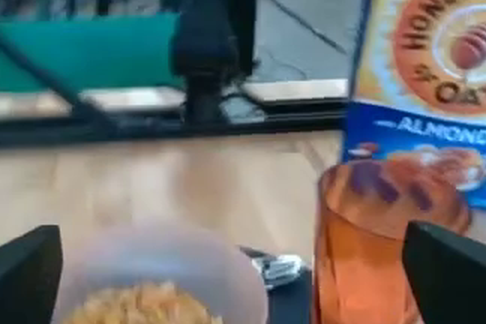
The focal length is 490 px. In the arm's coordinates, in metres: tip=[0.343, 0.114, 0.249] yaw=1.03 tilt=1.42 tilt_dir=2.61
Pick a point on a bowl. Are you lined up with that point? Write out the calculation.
Bowl: at (171, 252)
Where the gripper would land if lowered straight down: below the picture
Offset right in the picture: about -0.020 m
Offset up in the picture: about 0.256 m
Picture right, in the arm's axes = (cos(yaw), sin(yaw)) = (cos(1.03), sin(1.03)) = (0.515, 0.857)
Picture up, in the arm's axes = (-sin(yaw), cos(yaw)) = (-0.857, 0.515)
Move = offset right * picture right + offset up * picture up = -0.020 * (0.515, 0.857) + 0.256 * (-0.857, 0.515) = (-0.230, 0.115) m
Goal = tip + move = (0.343, 0.114) + (-0.230, 0.115) = (0.113, 0.229) m
Length of the move = sqrt((-0.230)^2 + 0.115^2) = 0.257 m
Lined up (within 0.02 m)? 0.257 >= 0.02, so no
